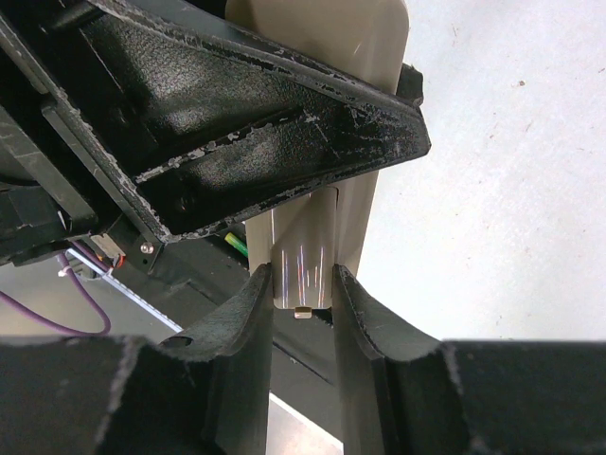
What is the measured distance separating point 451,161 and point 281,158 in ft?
0.883

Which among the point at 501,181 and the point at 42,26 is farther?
the point at 501,181

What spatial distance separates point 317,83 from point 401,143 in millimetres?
28

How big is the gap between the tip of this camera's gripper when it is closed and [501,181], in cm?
25.7

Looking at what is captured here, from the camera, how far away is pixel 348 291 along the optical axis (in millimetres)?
110

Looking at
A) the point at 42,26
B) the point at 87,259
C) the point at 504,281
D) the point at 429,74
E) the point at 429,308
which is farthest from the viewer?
the point at 87,259

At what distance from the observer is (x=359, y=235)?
0.152 metres

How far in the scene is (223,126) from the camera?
0.102 meters

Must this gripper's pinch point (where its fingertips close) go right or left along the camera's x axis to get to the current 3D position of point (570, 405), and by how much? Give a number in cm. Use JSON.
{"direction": "right", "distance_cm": 2.3}

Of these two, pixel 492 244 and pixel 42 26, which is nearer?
pixel 42 26

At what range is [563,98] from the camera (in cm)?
30.1

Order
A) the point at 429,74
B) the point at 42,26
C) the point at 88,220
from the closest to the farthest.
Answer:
the point at 42,26, the point at 88,220, the point at 429,74

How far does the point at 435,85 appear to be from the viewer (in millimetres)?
323

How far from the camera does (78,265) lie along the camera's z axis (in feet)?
1.558

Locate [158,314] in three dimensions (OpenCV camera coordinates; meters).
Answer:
(-0.185, 0.105, 0.459)

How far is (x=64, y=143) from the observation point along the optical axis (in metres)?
0.102

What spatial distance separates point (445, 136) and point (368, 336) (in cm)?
29.7

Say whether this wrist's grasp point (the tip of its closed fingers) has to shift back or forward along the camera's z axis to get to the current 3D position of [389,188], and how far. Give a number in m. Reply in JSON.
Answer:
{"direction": "forward", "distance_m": 0.206}

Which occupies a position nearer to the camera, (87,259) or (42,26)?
(42,26)

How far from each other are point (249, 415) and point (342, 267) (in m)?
0.073

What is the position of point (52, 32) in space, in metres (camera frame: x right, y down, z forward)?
(-0.059, -0.046, 0.085)

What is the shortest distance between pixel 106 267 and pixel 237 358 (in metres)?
0.466

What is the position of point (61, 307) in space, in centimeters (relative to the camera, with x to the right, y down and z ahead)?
(-33.8, 10.6, 50.2)

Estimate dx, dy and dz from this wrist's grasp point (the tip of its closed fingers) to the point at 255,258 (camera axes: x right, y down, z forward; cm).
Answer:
(-2.0, -0.5, 0.4)

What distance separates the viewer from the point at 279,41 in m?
0.097

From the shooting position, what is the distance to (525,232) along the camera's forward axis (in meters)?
0.333
